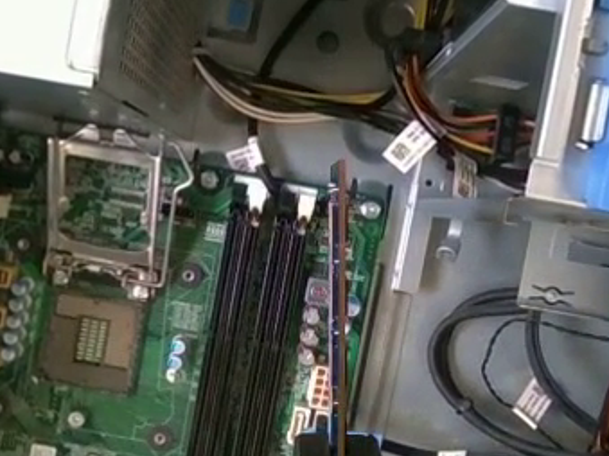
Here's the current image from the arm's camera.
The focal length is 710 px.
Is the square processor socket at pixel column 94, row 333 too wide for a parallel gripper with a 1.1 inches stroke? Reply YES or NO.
YES

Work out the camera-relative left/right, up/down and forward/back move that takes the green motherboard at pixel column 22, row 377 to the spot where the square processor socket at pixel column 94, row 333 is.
right: 1.3 inches, up: 0.8 inches and back: 0.1 inches

